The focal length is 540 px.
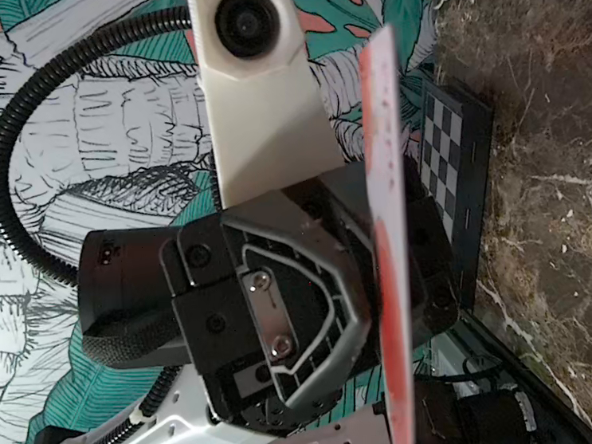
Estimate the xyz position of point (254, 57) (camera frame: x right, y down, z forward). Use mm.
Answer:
(-13, -54, 191)

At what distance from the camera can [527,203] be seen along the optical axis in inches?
18.90

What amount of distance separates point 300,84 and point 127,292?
12.4 cm

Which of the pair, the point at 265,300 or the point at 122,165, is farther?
the point at 122,165

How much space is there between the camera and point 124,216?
2.541 ft

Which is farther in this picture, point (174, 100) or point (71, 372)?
point (71, 372)

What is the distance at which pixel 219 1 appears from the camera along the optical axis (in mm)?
183

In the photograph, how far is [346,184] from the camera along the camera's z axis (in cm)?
17.6

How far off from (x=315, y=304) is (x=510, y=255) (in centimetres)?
40.6

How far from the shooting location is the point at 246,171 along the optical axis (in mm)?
212

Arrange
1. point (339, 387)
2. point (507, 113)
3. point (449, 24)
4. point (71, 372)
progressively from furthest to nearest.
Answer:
point (71, 372), point (449, 24), point (507, 113), point (339, 387)

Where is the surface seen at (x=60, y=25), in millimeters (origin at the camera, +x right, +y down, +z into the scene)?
(-276, -225, 714)

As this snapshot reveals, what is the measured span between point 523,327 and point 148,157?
0.51 meters

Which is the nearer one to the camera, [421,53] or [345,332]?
[345,332]

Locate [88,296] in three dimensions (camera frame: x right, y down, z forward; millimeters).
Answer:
(-87, 30, 263)

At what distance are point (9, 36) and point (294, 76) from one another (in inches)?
24.79

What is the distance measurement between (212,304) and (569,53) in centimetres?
34.4

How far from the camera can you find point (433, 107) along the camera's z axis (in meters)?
0.61

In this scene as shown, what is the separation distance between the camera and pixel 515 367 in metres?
0.53

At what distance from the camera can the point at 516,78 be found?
477mm

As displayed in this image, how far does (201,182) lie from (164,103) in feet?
0.35

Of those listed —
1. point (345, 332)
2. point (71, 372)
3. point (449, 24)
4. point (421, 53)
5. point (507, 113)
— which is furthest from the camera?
point (71, 372)

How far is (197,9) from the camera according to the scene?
183mm
